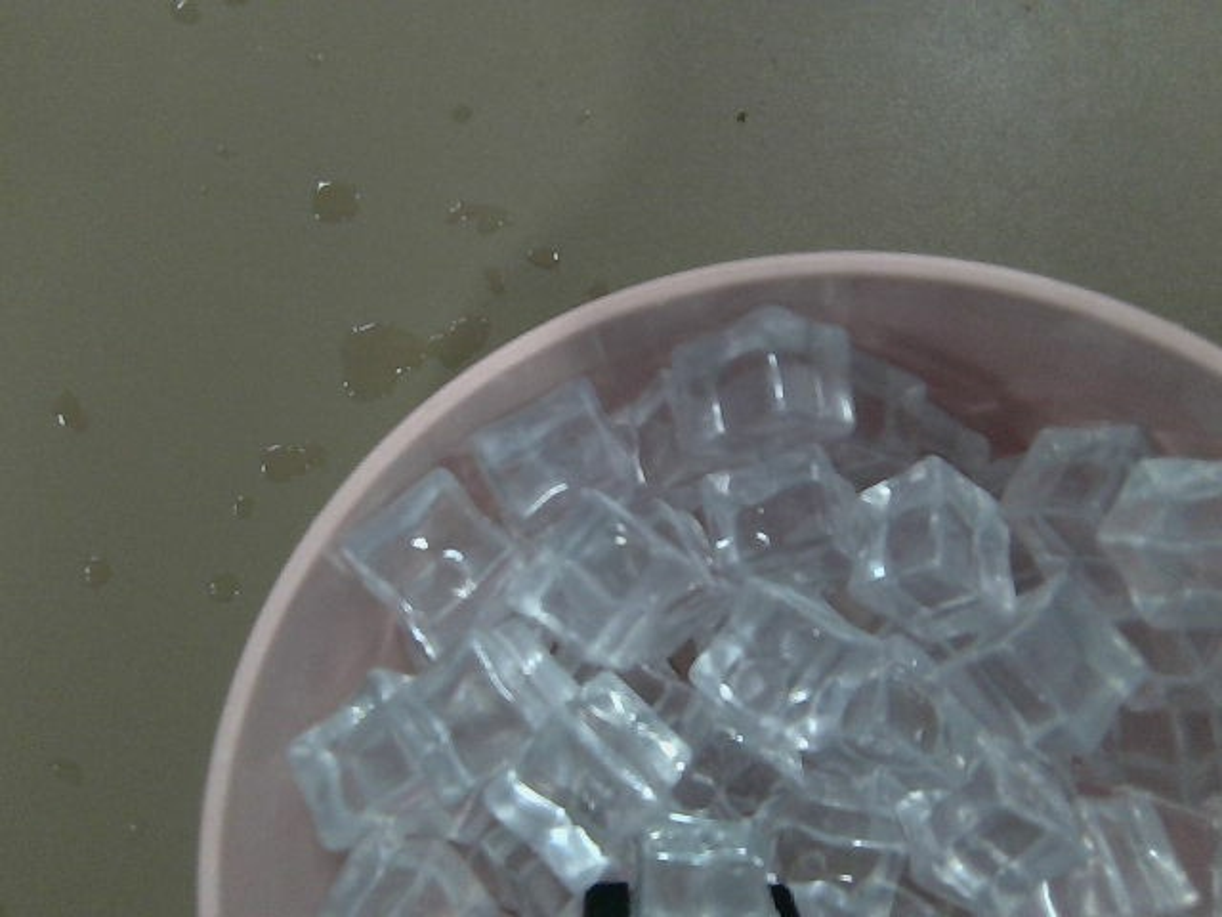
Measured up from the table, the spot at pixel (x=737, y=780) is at 0.055 m.
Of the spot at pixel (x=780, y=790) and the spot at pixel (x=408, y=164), the spot at pixel (x=408, y=164) is lower.
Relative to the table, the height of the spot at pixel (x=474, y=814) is 0.059 m.
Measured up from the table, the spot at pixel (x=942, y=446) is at 0.016 m.
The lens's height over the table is 0.230 m.
